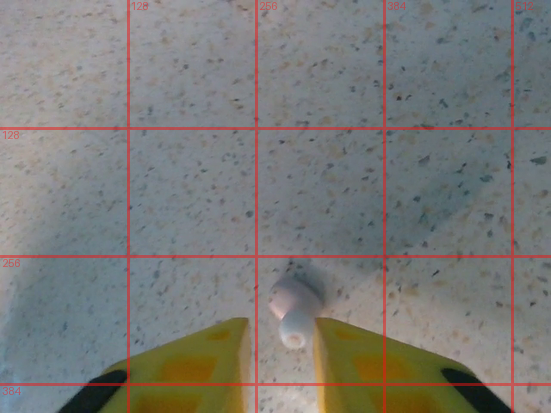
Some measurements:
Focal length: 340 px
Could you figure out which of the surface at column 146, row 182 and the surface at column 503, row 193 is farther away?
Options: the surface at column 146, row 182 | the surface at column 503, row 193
the surface at column 146, row 182
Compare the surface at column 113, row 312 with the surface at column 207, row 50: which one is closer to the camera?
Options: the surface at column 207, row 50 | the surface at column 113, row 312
the surface at column 207, row 50
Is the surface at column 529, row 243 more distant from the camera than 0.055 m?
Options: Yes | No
Yes
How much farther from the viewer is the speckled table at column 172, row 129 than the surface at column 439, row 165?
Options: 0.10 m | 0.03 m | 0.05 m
0.05 m
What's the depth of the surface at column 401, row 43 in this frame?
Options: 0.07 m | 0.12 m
0.12 m
